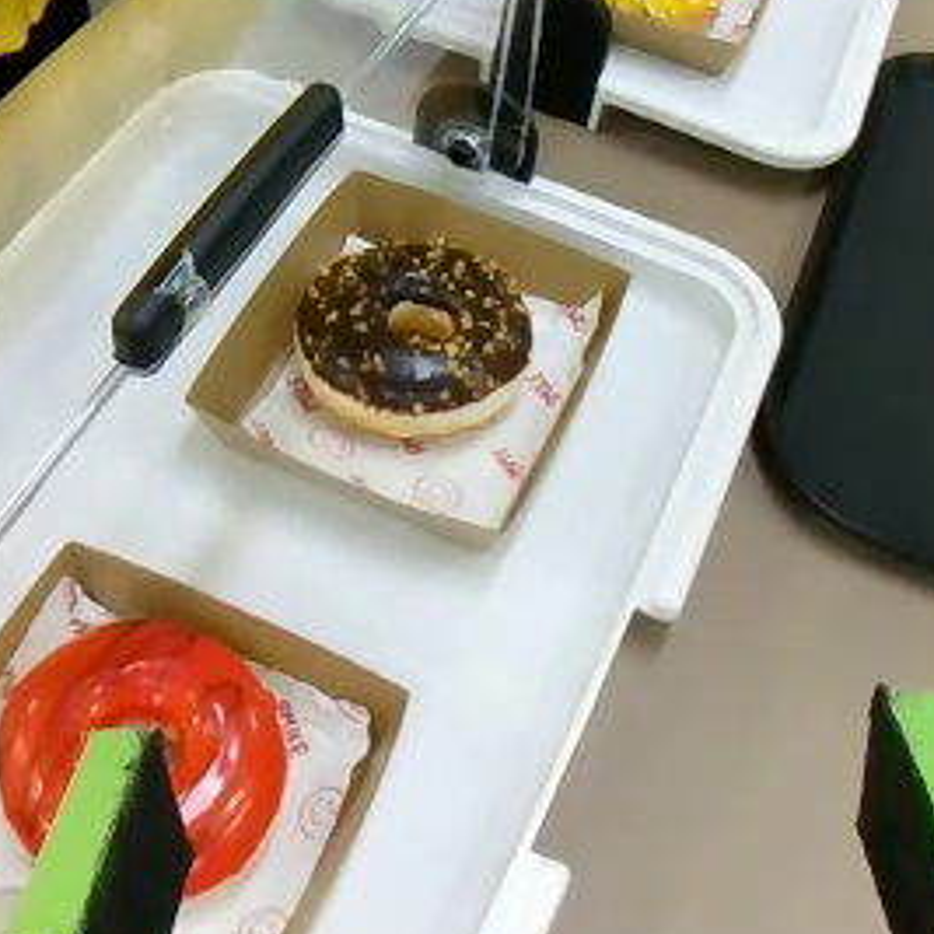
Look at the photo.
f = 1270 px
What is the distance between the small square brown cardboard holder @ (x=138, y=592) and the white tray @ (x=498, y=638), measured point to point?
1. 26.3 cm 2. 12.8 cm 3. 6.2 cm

2

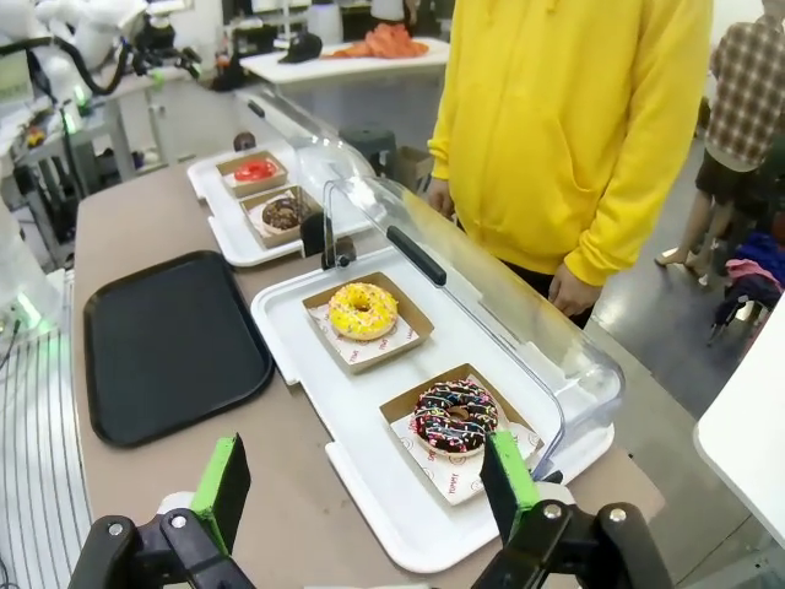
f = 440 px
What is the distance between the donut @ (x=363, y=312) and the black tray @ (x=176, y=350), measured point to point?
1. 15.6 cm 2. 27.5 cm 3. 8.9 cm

2

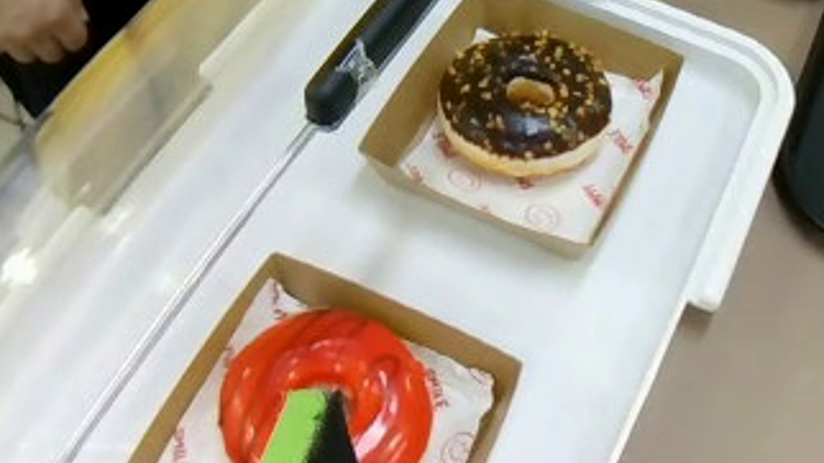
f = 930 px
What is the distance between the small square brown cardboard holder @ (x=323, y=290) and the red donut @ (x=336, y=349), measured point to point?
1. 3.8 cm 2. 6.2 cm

1

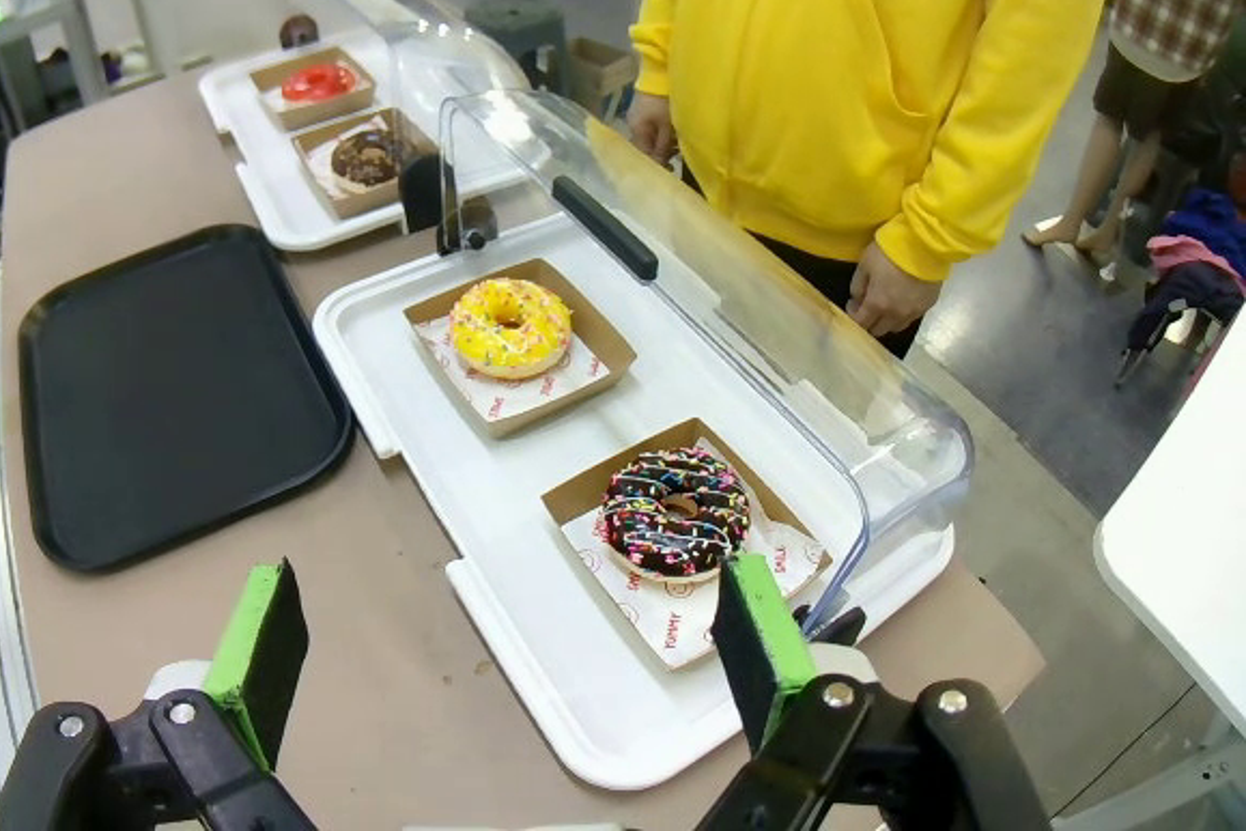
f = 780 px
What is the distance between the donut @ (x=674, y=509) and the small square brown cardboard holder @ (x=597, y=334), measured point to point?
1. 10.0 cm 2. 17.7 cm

2

